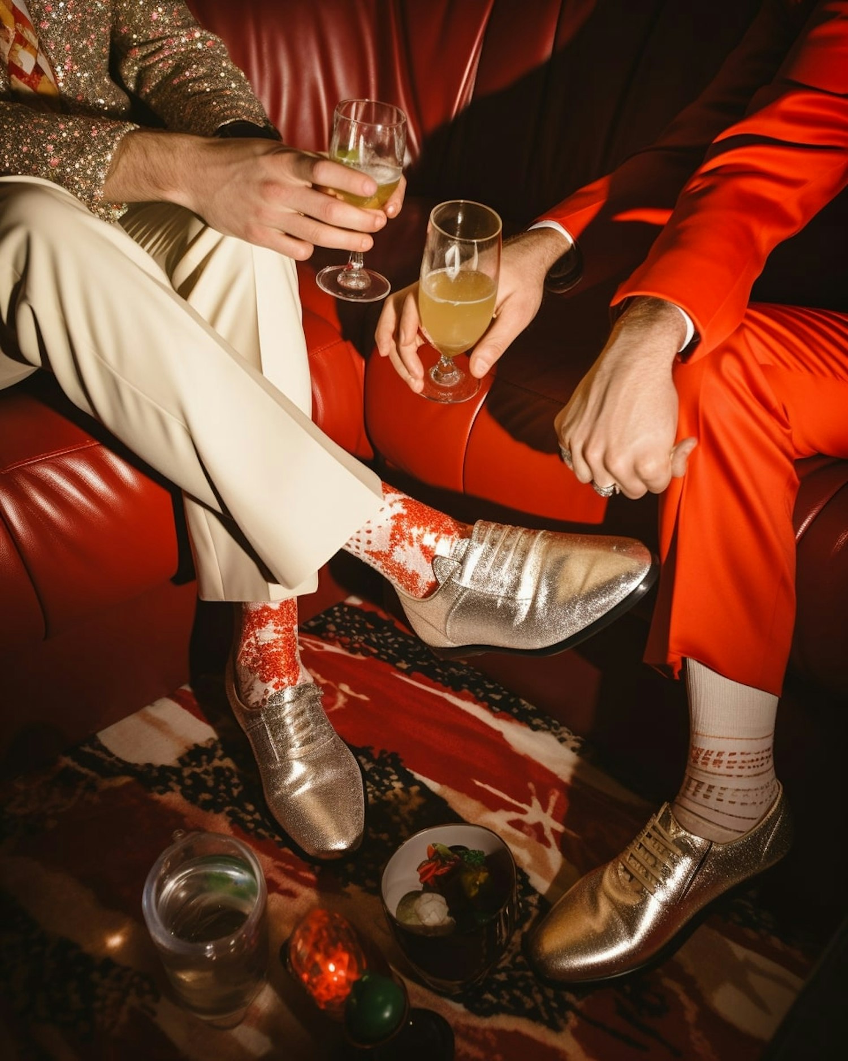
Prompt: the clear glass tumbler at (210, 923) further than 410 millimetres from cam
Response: Yes

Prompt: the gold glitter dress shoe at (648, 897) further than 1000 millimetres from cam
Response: No

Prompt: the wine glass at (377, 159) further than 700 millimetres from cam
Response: Yes

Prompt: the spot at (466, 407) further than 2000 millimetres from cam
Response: No

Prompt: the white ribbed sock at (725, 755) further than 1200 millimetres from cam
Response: No

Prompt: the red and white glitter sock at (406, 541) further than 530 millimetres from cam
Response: Yes

